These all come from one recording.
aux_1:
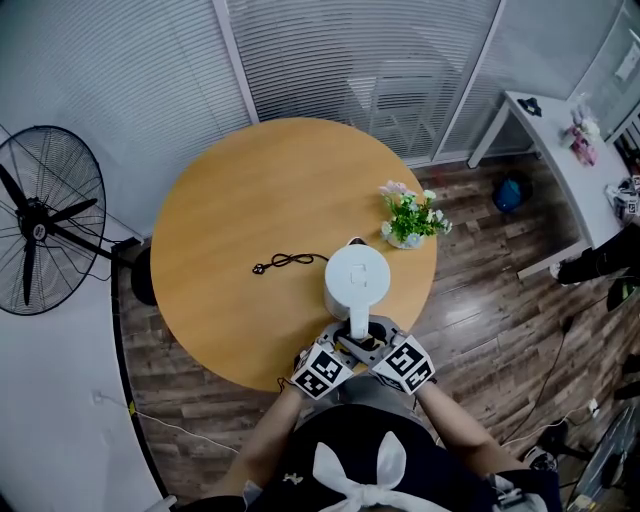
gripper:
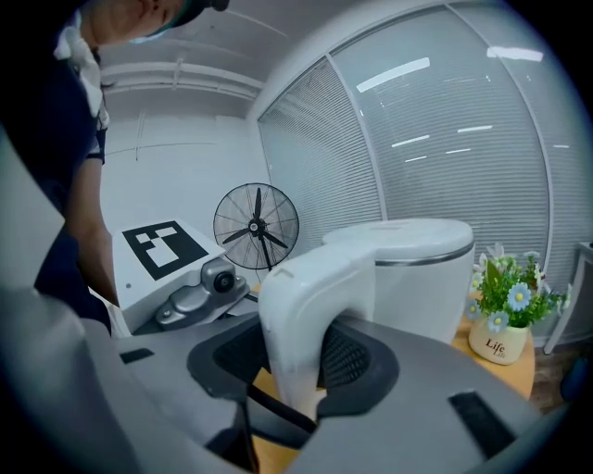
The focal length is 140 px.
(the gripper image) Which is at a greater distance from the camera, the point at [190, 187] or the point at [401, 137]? the point at [190, 187]
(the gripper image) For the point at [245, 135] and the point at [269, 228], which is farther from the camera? the point at [245, 135]
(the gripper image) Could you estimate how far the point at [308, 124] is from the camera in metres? 0.978 m
